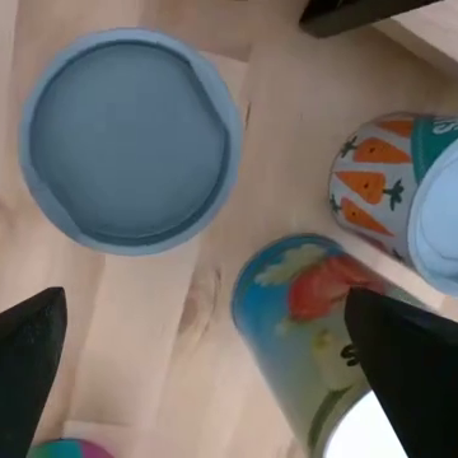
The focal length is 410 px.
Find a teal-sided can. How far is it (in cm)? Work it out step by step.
Pixel: (297, 280)
Endpoints: (268, 382), (355, 260)
Size in pixels = sqrt((355 - 268)^2 + (382 - 260)^2) = 150 px
True size ≈ 6.1 cm
Distance from the camera = focal length * true size / size in pixels = 410 * 6.1 / 150 = 16.7 cm
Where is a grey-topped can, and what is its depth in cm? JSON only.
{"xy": [454, 186], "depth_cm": 14.7}
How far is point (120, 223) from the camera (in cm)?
13.2
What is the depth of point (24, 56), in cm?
16.1
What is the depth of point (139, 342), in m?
0.207
